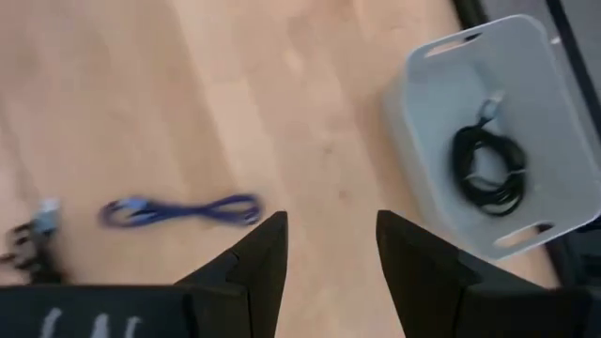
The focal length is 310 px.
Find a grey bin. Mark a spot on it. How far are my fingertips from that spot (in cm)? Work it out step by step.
Where the fingertips would meet: pixel (331, 223), depth ≈ 10.9 cm
Grey bin: pixel (427, 122), depth ≈ 33.1 cm
Forward = object depth − fingertip depth = 33.1 − 10.9 = 22.2 cm
Right of the fingertips ≈ 12.7 cm
Down from the fingertips ≈ -7.2 cm
Total distance = √(forward² + right² + down²) = √(22.2² + 12.7² + (-7.2)²) = 26.6 cm
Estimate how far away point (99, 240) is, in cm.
29.5
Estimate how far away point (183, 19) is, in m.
0.314
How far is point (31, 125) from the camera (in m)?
0.294
